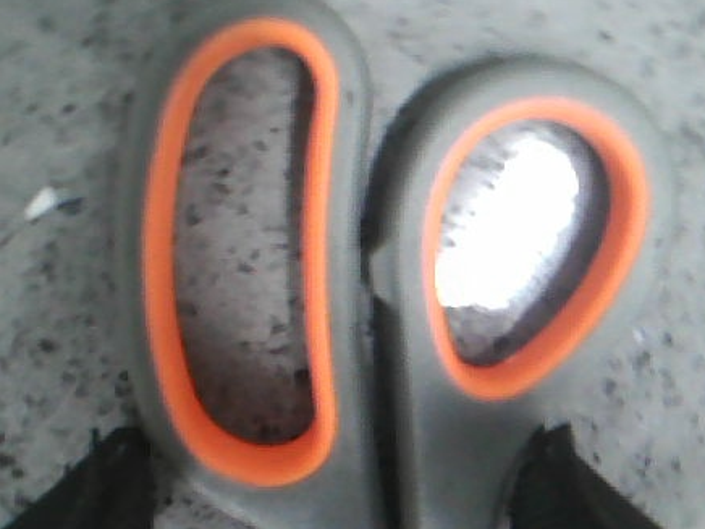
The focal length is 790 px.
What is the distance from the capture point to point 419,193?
0.11m

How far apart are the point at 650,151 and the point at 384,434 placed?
0.180ft

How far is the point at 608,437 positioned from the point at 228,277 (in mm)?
63

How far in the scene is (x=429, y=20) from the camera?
11.2 cm

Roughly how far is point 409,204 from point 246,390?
0.122 feet

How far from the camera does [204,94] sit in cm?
11.1

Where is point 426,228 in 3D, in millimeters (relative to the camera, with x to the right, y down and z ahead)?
(10, -5, 110)

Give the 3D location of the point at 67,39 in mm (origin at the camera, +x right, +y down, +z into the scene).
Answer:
(-39, -31, 109)

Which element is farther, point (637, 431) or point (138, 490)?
point (637, 431)

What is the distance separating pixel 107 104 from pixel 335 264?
0.127 feet

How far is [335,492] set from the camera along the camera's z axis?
0.11m

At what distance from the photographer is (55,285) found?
0.11 metres

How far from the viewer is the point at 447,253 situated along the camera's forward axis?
11.7 centimetres

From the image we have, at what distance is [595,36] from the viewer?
0.11m

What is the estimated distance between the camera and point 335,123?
0.11m

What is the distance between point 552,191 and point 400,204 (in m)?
0.02

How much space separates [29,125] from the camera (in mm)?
110

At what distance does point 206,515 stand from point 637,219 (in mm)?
77

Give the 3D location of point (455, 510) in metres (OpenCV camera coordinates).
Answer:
(0.015, 0.035, 0.115)
